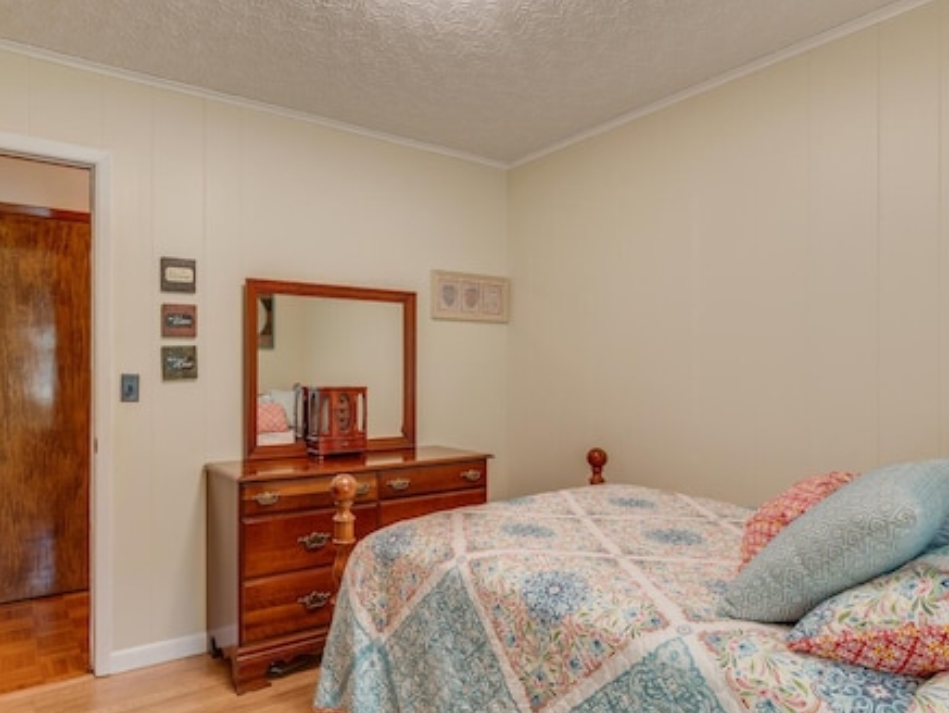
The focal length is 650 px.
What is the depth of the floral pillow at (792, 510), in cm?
162.1
